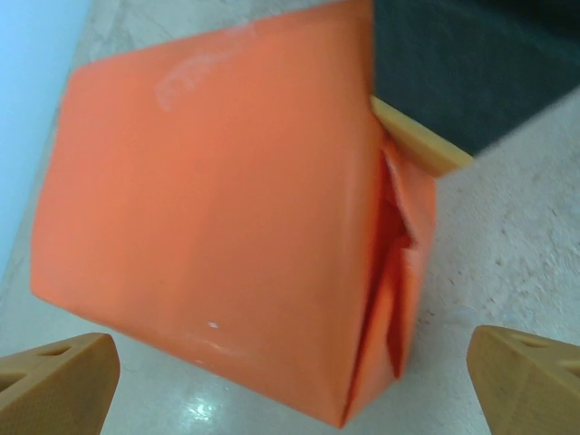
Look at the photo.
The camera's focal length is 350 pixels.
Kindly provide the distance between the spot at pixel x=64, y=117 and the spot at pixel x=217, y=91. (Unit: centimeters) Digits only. 12.7
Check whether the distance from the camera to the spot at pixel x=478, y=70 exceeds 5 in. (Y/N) N
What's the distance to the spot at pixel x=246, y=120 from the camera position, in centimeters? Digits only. 14.0
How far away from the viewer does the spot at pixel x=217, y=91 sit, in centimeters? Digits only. 15.1
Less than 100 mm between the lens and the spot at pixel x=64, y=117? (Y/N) N
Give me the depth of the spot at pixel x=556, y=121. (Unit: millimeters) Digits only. 149
